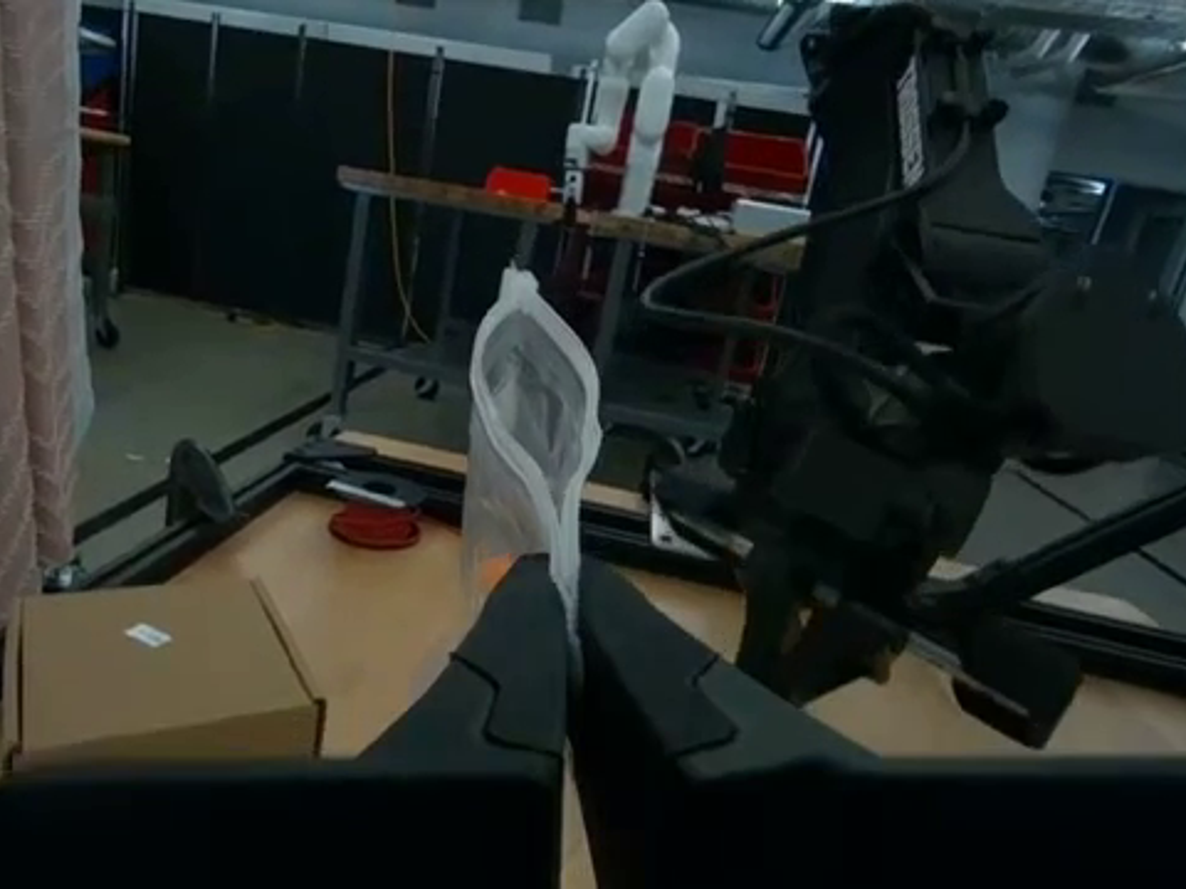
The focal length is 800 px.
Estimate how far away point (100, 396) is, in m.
3.046
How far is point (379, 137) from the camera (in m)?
4.213
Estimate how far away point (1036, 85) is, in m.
4.601
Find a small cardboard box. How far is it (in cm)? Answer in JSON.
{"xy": [154, 670], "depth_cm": 29.9}
